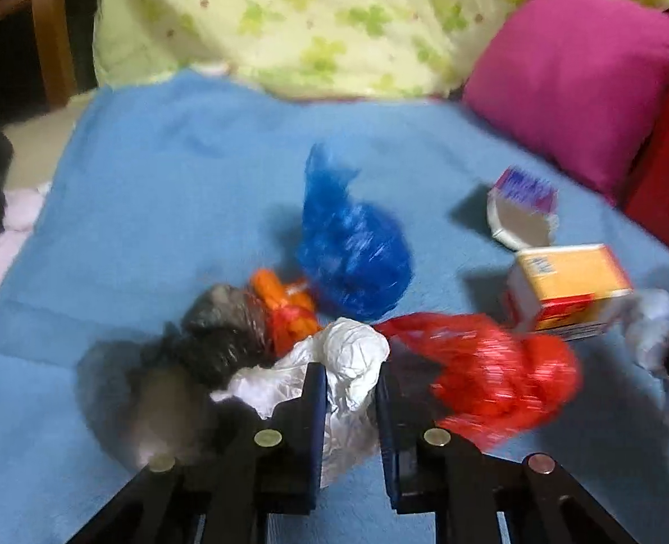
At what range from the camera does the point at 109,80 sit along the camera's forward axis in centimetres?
64.7

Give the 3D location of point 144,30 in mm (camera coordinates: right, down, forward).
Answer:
(-470, -594, 591)

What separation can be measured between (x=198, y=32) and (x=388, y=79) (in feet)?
1.374

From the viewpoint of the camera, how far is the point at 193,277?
9.64 inches

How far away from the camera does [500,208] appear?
9.83 inches

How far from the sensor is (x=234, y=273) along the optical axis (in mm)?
249

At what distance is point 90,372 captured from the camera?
140 mm

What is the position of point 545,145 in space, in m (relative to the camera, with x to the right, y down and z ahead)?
(0.307, -0.188, 0.412)

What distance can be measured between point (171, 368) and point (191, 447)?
0.130 ft

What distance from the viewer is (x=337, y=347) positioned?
0.124 meters

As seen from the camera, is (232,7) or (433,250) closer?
(433,250)

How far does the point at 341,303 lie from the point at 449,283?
0.088m

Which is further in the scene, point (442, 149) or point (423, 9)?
point (423, 9)

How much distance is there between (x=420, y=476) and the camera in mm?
68

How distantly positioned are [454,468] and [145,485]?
7.1 cm

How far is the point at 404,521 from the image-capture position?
13.2 centimetres

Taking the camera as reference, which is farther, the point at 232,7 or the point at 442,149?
the point at 232,7

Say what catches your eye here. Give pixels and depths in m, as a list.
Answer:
- crumpled white plastic bag (353, 359): 0.118 m
- pink cushion (577, 84): 0.327 m
- blue bag (353, 247): 0.186 m
- red plastic bag (504, 376): 0.131 m
- black bag (223, 331): 0.169 m
- blue blanket (150, 213): 0.304 m
